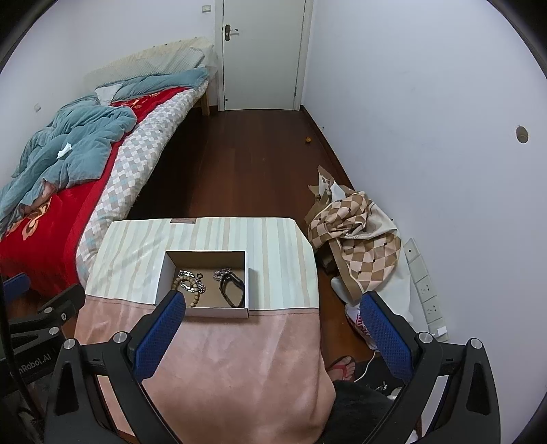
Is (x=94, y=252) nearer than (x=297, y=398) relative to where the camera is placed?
No

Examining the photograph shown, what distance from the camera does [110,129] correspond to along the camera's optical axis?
630 millimetres

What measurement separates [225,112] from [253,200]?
1.432 metres

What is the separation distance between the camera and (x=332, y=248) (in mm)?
755

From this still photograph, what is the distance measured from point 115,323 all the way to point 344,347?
806 mm

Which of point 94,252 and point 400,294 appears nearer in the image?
point 94,252

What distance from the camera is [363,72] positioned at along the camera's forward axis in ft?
2.741

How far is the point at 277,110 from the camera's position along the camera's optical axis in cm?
206.5

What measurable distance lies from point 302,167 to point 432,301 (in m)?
1.172

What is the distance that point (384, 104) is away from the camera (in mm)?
756

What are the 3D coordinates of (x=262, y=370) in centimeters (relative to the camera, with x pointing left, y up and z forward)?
(1.9, -25.5, 32.9)

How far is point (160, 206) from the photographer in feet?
3.716

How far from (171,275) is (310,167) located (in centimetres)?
125.2

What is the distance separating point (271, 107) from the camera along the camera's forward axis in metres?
2.066

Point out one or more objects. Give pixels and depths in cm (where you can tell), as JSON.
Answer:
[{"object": "shallow white cardboard box", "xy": [162, 278], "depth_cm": 36.9}, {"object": "cloth-covered table", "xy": [280, 260], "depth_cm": 47.2}, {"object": "red sandal", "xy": [342, 367], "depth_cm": 64.6}, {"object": "wooden bead bracelet", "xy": [196, 301]}, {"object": "black band", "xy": [232, 292]}]

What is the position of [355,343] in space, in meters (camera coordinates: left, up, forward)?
(-0.344, -0.467, 0.744)

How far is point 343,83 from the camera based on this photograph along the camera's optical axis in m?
1.081

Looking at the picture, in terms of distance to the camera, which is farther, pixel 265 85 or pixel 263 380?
pixel 265 85
